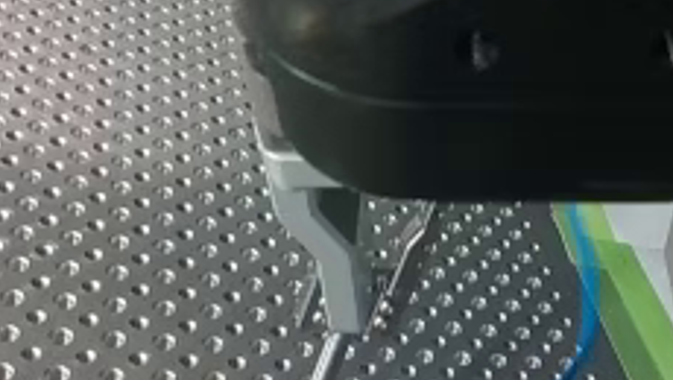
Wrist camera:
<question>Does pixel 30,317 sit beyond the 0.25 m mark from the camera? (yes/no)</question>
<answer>yes</answer>
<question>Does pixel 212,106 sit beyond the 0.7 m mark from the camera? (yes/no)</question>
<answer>no</answer>
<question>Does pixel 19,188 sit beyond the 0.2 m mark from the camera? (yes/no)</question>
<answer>yes</answer>
